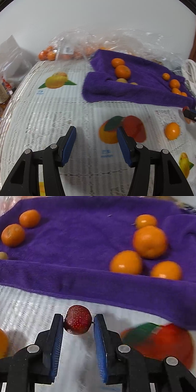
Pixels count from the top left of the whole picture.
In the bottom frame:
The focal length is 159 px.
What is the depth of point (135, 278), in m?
0.131
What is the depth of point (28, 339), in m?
0.144
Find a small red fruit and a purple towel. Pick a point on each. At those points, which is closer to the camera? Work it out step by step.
Small red fruit: pixel (77, 320), depth ~ 11.6 cm
Purple towel: pixel (96, 247), depth ~ 21.6 cm
Depths: 11.6 < 21.6
Closer to the camera: small red fruit
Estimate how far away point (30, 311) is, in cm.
16.5
